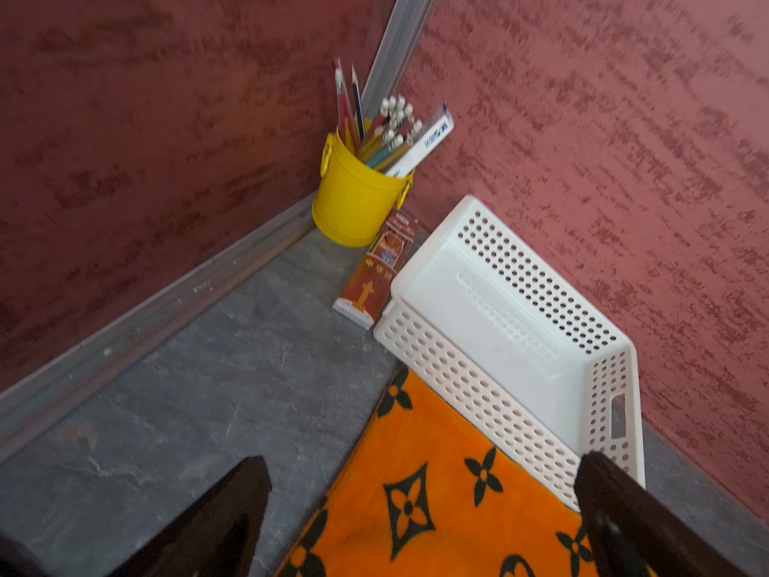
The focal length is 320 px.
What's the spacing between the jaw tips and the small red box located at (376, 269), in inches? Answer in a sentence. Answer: Distance from the claw tips to the small red box located at (376, 269) is estimated at 12.8 in.
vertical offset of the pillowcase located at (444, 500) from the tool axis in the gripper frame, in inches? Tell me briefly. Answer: You'd move 9.1 in down.
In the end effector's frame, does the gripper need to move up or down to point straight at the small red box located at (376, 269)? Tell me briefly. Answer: It's down.
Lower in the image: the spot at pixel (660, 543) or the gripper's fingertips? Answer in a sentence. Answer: In the image, the spot at pixel (660, 543) appears lower than the gripper's fingertips.
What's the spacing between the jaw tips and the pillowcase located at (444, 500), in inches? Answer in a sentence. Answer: Distance from the claw tips to the pillowcase located at (444, 500) is estimated at 10.5 in.
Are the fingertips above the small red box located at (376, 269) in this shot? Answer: No.
